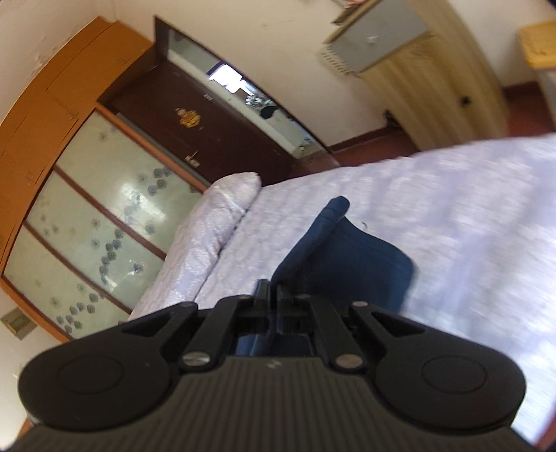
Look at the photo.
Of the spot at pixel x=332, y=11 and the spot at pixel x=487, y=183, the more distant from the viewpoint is the spot at pixel x=332, y=11.
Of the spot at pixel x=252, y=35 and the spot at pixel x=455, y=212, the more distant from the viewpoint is the spot at pixel x=252, y=35.
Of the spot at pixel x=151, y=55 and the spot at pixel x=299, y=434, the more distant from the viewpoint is the spot at pixel x=151, y=55.
